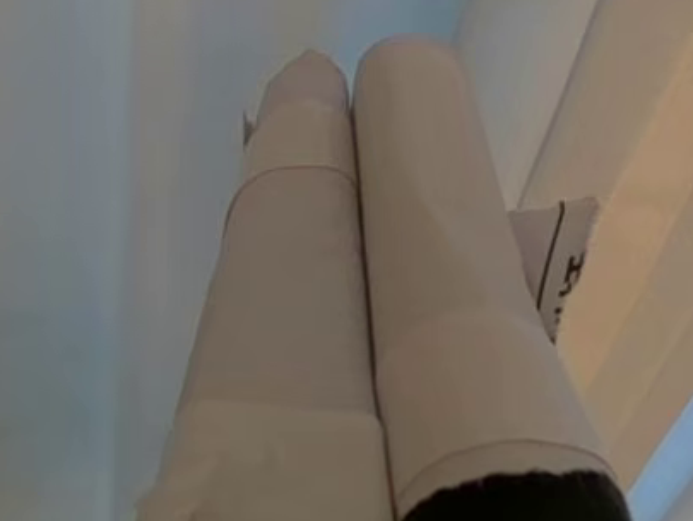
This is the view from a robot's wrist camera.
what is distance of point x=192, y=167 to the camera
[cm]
About 59.7 cm.
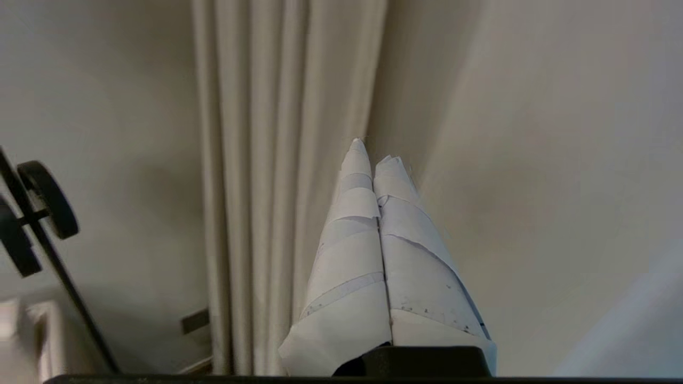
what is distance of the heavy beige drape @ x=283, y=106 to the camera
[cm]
About 49.9 cm.
